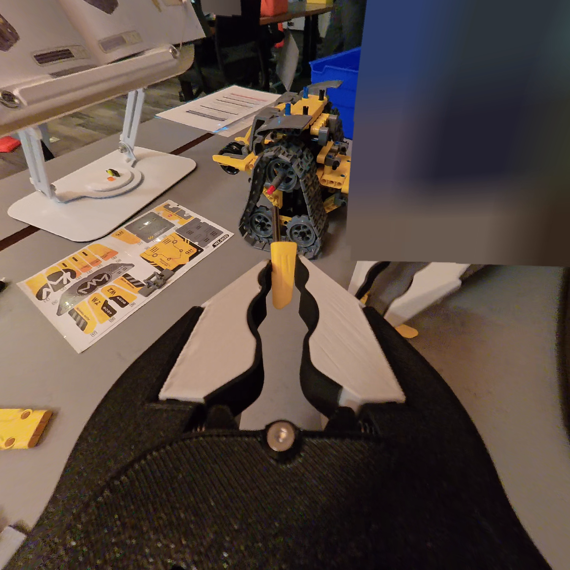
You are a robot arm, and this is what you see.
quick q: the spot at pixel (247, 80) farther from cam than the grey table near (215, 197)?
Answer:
Yes
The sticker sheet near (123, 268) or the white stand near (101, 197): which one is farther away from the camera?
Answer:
The white stand.
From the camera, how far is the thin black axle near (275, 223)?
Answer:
About 17.7 cm.
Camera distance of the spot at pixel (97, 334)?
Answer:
Approximately 21.5 cm.
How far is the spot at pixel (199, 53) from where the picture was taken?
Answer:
Looks like 166.0 cm.
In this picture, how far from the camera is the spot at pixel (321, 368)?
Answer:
It's roughly 7.1 cm from the lens.
